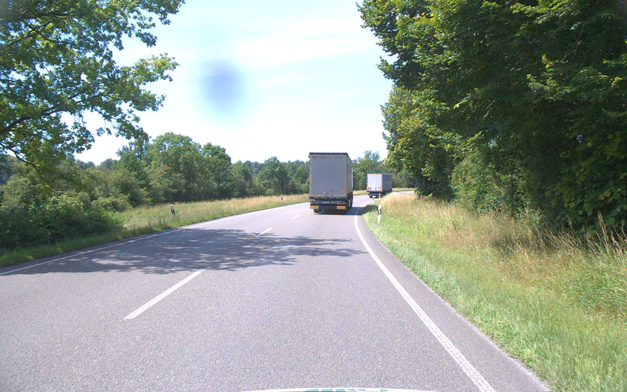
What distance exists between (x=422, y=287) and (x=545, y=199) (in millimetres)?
6976

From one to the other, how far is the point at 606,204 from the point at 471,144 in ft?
10.6

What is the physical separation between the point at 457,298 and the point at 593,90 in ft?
13.5

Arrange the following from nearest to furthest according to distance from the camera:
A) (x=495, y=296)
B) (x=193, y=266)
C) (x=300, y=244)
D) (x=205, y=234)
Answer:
(x=495, y=296)
(x=193, y=266)
(x=300, y=244)
(x=205, y=234)

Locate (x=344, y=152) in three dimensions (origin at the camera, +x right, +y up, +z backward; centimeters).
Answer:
(167, 252, -3432)

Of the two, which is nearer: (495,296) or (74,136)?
(495,296)

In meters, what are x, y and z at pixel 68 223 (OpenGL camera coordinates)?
(-8.81, -1.03, -18.60)

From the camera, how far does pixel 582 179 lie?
11311 mm

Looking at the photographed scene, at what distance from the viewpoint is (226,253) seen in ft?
43.5

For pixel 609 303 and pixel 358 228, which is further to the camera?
pixel 358 228

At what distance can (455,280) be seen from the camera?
827cm

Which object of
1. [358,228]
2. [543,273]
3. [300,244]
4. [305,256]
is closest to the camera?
[543,273]

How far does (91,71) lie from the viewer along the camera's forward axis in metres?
21.7

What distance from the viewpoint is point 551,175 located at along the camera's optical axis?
1461 centimetres

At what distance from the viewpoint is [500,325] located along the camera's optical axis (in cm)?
572

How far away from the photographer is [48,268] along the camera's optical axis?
10.5 metres

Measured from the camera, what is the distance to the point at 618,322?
657 cm

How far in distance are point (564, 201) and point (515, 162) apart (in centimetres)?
508

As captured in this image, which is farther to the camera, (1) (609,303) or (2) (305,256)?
(2) (305,256)

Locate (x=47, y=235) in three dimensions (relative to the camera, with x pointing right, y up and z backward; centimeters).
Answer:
(-865, -129, -1680)

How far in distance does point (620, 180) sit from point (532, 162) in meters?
4.90

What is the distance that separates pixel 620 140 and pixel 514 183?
6.74 meters

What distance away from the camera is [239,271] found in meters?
10.2
